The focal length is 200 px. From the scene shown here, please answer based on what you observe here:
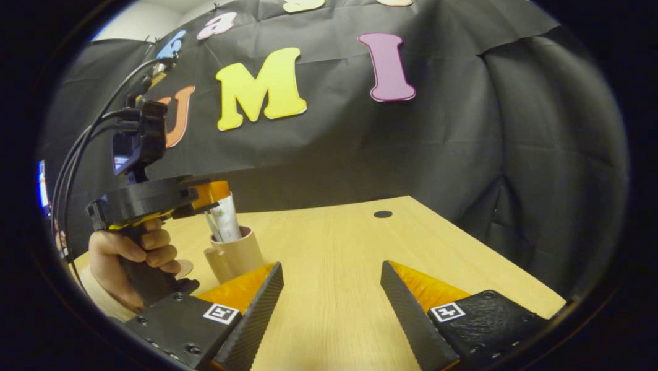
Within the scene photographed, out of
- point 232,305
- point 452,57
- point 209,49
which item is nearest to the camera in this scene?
point 232,305

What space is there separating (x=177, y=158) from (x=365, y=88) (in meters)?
0.79

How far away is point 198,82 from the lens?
0.59 metres

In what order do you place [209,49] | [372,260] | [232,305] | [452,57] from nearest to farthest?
[232,305]
[372,260]
[452,57]
[209,49]

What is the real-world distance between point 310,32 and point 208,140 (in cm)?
61.6

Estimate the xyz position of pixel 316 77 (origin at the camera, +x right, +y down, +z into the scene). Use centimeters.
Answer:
(-4.3, -41.0, 57.4)

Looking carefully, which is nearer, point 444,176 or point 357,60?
point 357,60

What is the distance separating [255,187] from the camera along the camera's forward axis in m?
0.69

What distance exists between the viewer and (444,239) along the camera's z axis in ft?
1.16

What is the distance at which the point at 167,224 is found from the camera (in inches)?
22.96

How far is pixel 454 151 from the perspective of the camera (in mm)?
582

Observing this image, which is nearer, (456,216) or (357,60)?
(357,60)

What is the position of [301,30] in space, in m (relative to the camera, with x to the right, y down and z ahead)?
(-0.115, -0.688, 0.541)

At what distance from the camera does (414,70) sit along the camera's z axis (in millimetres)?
520

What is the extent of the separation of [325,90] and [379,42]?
0.924ft

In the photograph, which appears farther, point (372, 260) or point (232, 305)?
point (372, 260)

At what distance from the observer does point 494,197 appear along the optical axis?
57.6cm

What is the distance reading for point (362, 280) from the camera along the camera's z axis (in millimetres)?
286

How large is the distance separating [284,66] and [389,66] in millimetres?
369

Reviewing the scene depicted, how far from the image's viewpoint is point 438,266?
10.89 inches

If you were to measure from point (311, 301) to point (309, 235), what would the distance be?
0.24 m

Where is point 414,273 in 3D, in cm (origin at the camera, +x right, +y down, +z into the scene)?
(5.7, 6.8, 11.3)

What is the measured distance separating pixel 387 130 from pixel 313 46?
44.9cm
